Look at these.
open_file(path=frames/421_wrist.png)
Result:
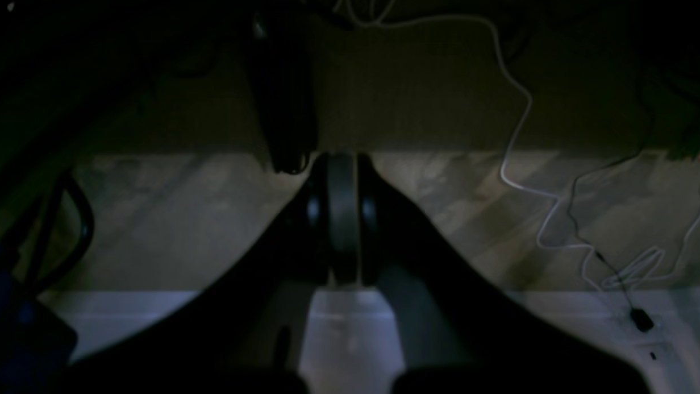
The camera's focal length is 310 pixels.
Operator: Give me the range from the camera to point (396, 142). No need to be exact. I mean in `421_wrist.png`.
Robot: 73cm.
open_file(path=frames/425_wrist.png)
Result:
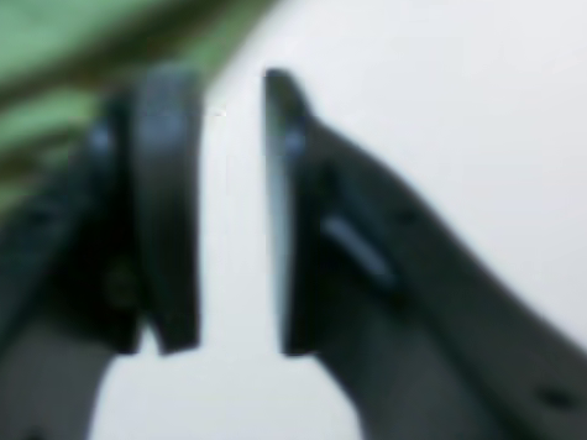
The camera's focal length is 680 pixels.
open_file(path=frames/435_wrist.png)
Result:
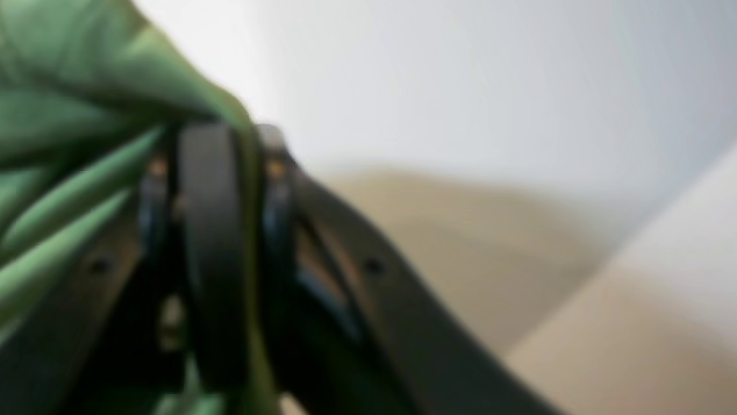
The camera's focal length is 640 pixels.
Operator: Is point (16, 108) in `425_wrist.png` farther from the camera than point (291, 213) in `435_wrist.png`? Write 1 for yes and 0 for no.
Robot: 1
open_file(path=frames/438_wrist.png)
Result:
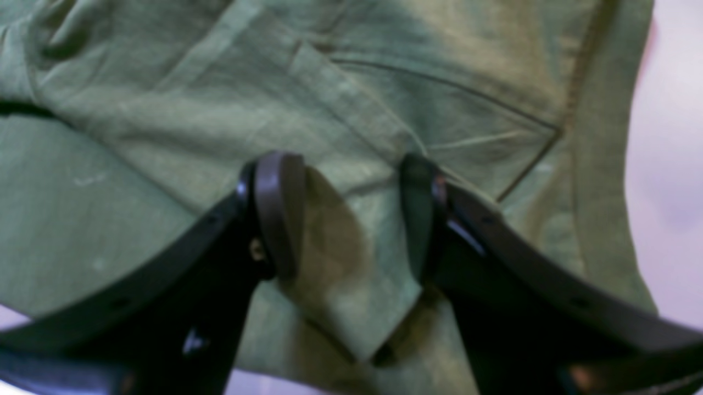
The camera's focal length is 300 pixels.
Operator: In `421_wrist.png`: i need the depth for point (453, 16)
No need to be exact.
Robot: 57cm.
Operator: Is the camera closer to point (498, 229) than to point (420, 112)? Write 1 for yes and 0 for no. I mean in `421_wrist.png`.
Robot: 0
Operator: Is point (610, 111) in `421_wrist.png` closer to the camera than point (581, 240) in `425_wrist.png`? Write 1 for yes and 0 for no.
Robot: 0
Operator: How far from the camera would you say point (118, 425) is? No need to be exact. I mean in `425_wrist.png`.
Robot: 21cm.
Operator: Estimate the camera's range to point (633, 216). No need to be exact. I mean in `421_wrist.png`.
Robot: 91cm.
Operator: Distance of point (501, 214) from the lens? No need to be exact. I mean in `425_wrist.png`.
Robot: 23cm.
